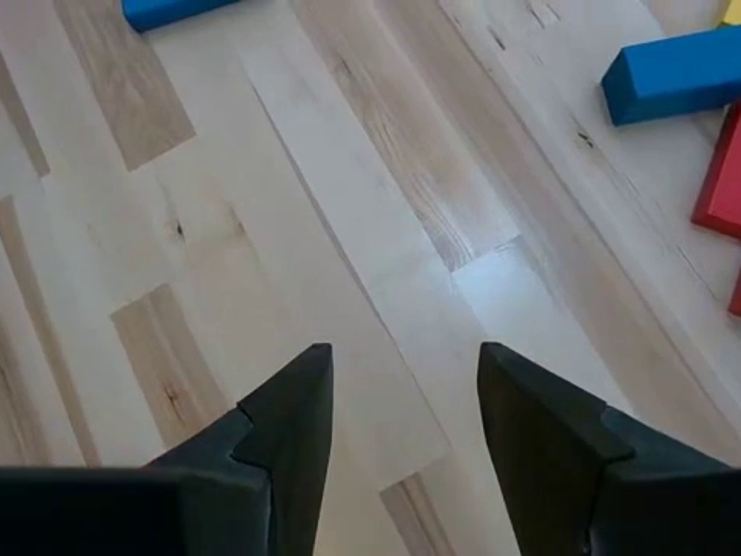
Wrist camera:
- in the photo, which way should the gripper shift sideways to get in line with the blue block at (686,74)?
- Right.
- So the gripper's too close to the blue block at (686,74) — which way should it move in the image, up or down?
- Down.
